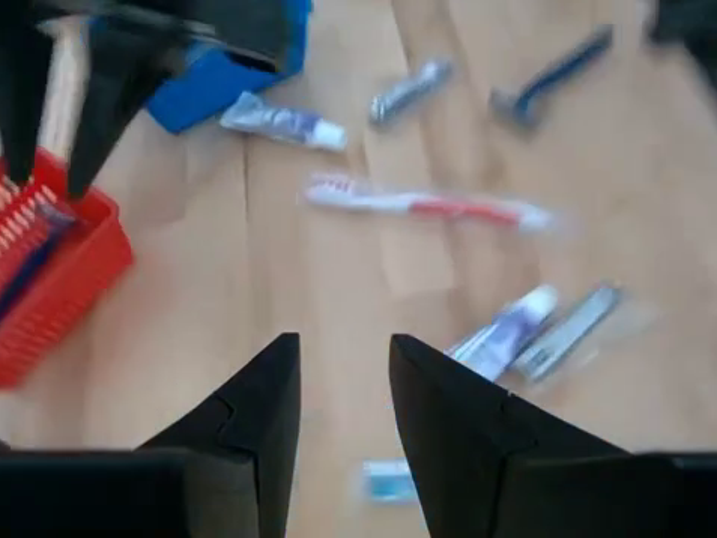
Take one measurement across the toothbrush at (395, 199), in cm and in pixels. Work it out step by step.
Physical size: about 15.9 cm
Endpoints: (310, 186), (549, 223)
Apparent size = sqrt((549 - 310)^2 + (223 - 186)^2) = 242 px
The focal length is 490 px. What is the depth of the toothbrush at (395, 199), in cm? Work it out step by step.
Depth = focal length * physical size / apparent size = 490 * 15.9 / 242 = 32.2 cm
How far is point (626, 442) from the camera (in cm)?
25.5
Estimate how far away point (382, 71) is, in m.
0.389
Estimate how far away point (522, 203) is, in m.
0.321
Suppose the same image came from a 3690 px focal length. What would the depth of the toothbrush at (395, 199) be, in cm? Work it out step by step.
Depth = focal length * physical size / apparent size = 3690 * 15.9 / 242 = 242.4 cm
